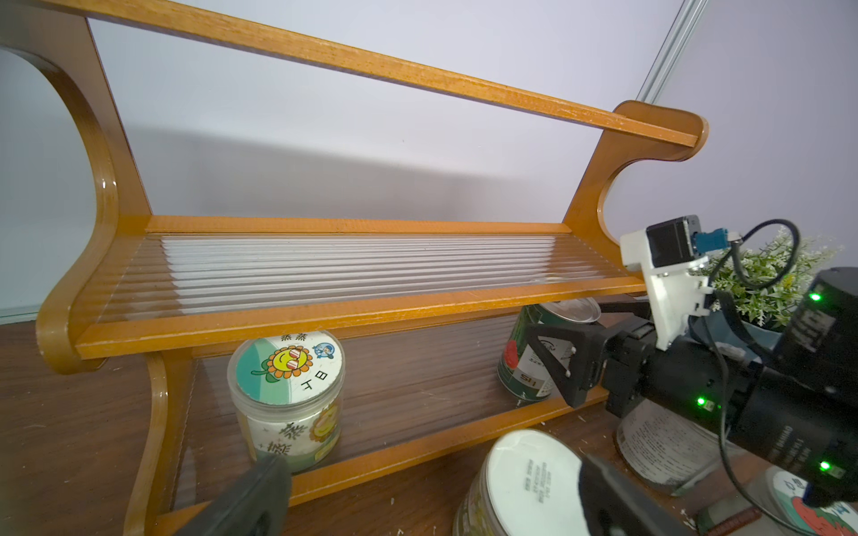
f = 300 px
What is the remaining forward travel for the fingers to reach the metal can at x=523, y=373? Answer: 20.4 cm
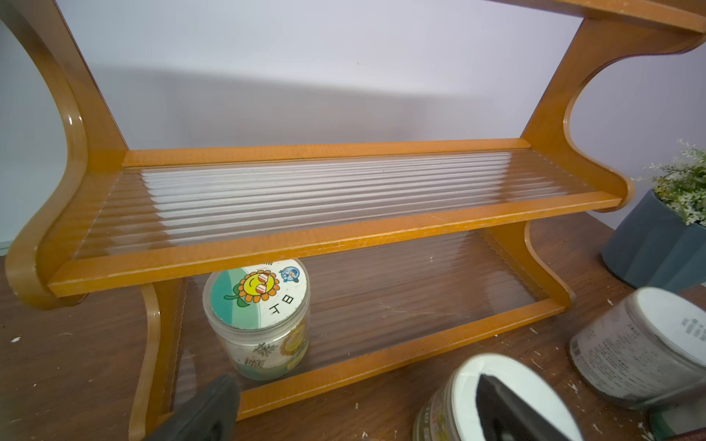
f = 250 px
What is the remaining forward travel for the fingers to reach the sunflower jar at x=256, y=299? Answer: 9.4 cm
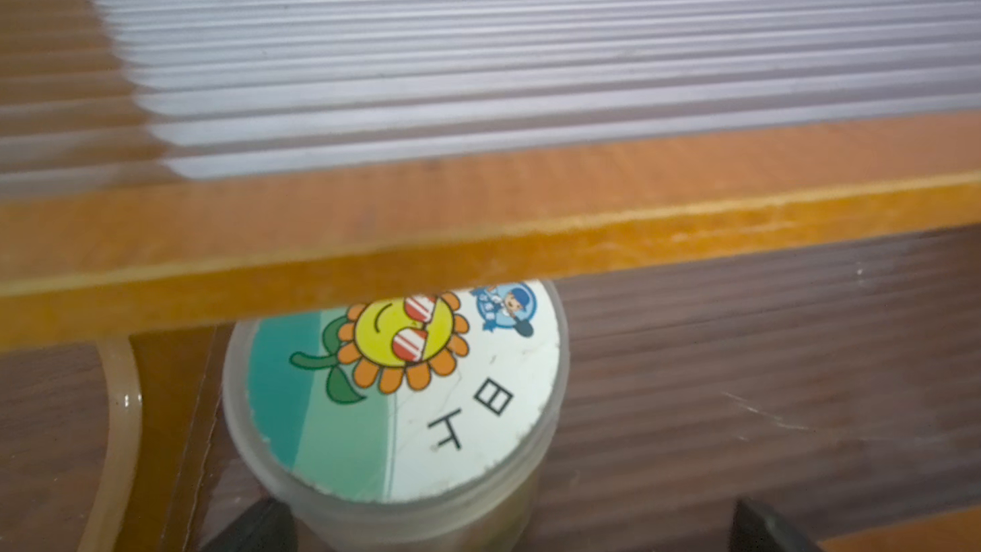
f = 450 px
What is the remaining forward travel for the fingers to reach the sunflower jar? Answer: 1.4 cm
